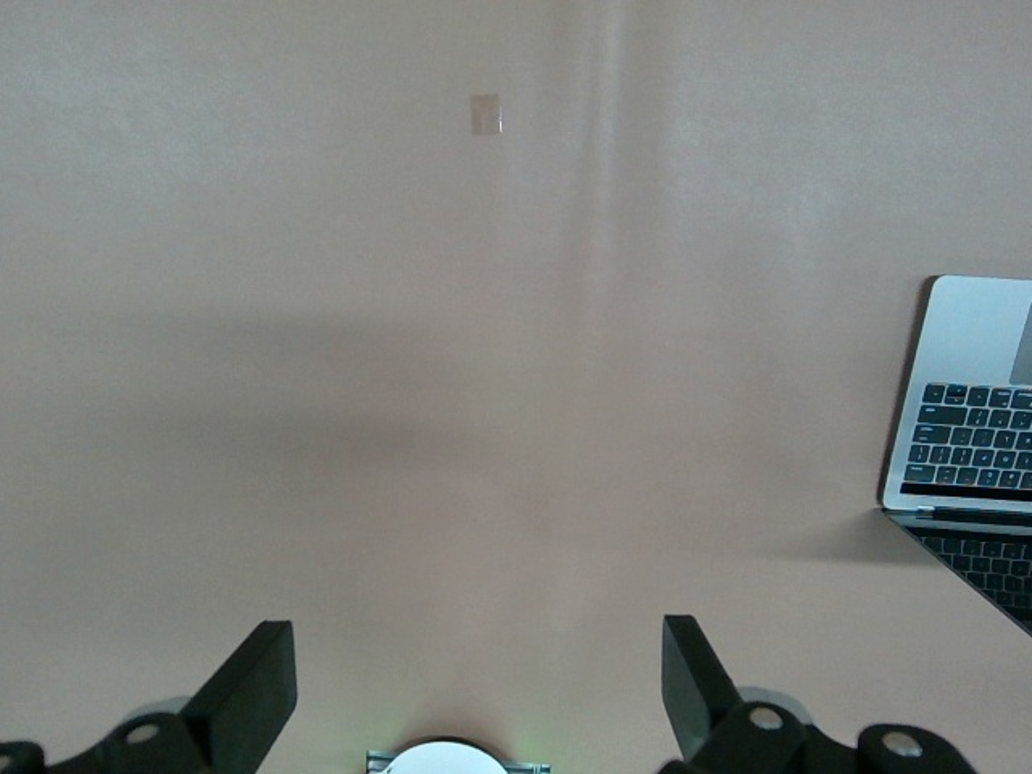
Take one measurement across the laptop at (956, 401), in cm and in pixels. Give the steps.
True size ≈ 23.6 cm
Edges: (956, 276), (956, 571)
Apparent size = 571 - 276 = 295 px
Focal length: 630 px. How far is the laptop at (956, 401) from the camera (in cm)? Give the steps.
Distance = focal length · true size / apparent size = 630 · 23.6 / 295 = 50.4 cm
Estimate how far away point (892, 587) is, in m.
0.59
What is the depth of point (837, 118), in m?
0.48
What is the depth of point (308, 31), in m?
0.48
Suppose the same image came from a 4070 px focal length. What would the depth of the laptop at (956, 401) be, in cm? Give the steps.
Distance = focal length · true size / apparent size = 4070 · 23.6 / 295 = 325.6 cm
